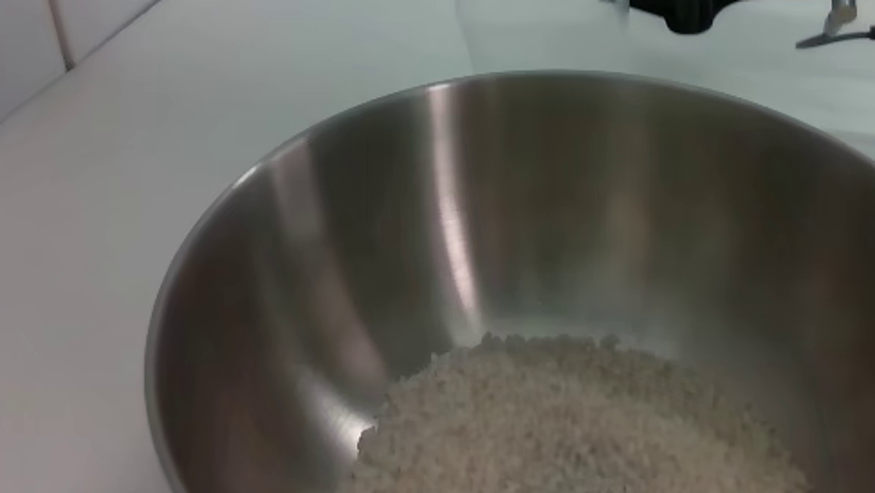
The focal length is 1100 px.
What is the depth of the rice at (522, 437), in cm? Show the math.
Actual size ≈ 13.1 cm
Endpoints: (363, 437), (774, 437)
Apparent size = 774 - 363 = 411 px
Depth = focal length * actual size / apparent size = 1100 * 13.1 / 411 = 35.1 cm
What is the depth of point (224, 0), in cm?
60.9
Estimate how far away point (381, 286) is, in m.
0.378
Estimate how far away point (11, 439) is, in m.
0.367
